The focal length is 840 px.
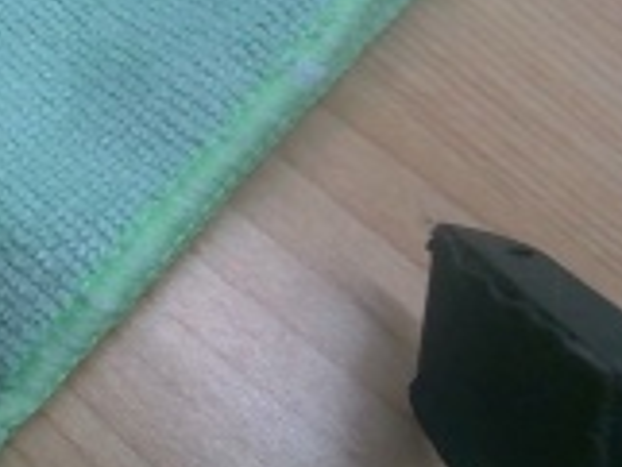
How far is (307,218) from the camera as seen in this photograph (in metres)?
0.121

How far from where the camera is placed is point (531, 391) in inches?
3.08

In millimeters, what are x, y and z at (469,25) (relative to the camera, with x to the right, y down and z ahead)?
(24, -33, 140)

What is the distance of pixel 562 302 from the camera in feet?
0.264

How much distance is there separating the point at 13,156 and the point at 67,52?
0.057 feet

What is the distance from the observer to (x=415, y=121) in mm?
131

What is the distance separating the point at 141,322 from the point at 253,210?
0.023 m

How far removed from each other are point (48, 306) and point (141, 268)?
0.013m

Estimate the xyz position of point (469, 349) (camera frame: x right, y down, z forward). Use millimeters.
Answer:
(15, 11, 87)

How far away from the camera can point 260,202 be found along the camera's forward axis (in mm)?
120

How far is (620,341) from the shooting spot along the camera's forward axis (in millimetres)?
75

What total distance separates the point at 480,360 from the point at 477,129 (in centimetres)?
5.5

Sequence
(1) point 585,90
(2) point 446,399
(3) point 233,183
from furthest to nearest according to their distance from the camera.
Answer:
(1) point 585,90, (3) point 233,183, (2) point 446,399

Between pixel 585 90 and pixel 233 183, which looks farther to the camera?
pixel 585 90

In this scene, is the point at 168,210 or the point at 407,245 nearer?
the point at 168,210

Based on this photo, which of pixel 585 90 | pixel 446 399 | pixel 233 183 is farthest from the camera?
pixel 585 90

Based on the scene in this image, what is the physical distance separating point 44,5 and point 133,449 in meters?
0.060

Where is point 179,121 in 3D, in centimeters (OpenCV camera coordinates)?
(-1.6, -1.4, 10.4)

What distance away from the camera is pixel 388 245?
12.2 centimetres

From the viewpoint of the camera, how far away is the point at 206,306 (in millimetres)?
113

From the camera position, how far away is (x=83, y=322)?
10.3 centimetres

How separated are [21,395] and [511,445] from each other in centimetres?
5.8

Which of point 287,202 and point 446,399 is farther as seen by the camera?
point 287,202
